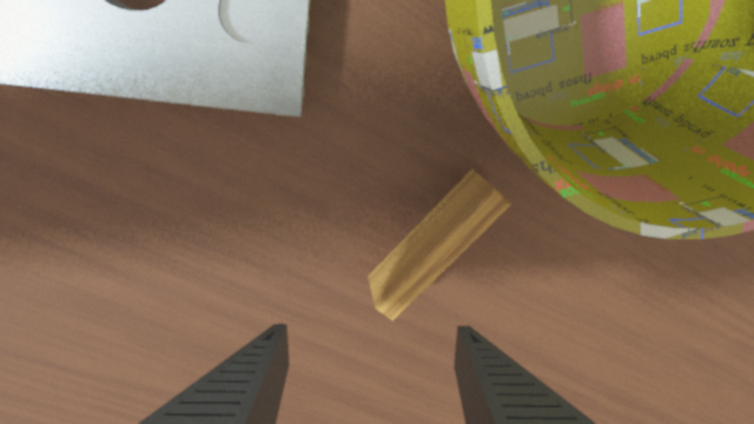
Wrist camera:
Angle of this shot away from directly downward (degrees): 23°
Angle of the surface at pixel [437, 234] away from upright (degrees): 0°
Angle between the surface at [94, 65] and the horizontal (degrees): 0°
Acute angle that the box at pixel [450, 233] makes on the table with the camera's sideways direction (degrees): 47°
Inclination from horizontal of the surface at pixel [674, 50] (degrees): 0°
